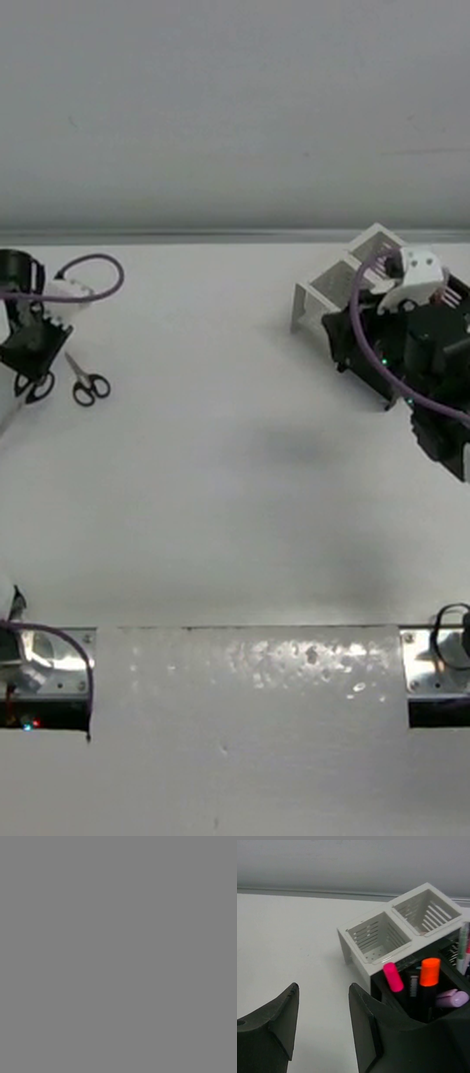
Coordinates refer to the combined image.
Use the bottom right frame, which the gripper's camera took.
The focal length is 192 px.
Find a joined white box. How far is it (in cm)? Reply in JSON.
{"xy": [396, 932], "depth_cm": 32.2}
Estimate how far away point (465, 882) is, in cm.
46.6
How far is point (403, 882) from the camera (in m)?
0.515
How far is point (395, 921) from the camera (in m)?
0.310
